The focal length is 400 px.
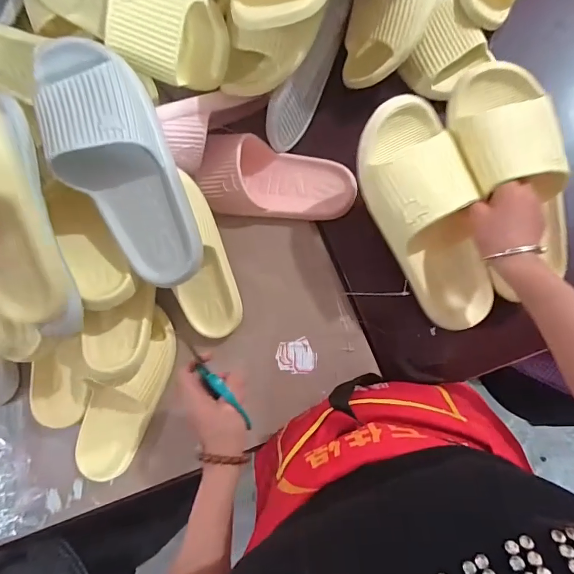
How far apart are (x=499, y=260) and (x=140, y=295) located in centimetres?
41.7

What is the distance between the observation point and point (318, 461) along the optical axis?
1.025 feet

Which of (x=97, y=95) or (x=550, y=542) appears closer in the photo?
(x=550, y=542)

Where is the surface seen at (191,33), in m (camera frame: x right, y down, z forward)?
(-0.107, -0.285, 0.448)

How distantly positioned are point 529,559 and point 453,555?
29 millimetres

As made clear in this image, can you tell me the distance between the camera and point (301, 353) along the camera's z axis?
0.547m

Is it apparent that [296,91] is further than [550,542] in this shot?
Yes

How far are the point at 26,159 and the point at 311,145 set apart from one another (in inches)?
14.47

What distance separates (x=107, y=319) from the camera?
0.522 m

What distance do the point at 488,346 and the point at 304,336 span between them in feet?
0.758

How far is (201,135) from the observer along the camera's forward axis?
0.494 metres

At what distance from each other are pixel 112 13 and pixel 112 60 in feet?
0.157

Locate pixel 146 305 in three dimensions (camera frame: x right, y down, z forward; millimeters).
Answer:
(-184, 24, 522)

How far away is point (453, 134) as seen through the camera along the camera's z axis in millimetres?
441

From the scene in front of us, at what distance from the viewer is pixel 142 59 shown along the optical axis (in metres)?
0.454

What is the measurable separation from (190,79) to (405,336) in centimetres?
42.2

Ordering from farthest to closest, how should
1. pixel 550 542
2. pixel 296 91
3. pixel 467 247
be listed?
pixel 296 91 > pixel 467 247 > pixel 550 542

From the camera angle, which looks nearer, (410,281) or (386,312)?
(410,281)

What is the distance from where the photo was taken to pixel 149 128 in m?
0.425

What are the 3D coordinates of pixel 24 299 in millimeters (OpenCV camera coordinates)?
(-261, 13, 394)

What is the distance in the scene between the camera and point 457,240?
1.517ft

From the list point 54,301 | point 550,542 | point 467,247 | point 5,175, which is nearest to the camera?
point 550,542

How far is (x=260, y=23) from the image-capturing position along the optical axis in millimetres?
414
